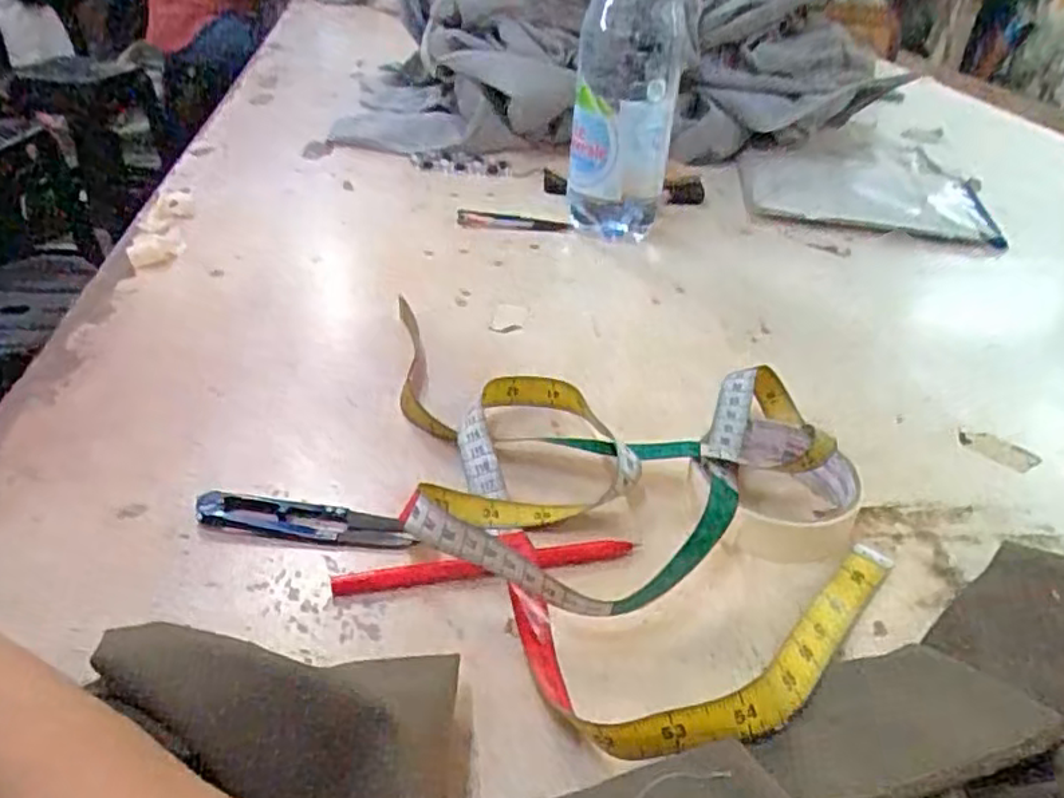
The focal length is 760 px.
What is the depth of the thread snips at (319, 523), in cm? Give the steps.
Edge pixels: (195, 508), (414, 537)
Actual size ~ 10.6 cm
Size in pixels = sqrt((414 - 195)**2 + (537 - 508)**2) = 221 px
Depth = focal length * actual size / size in pixels = 760 * 10.6 / 221 = 36.5 cm
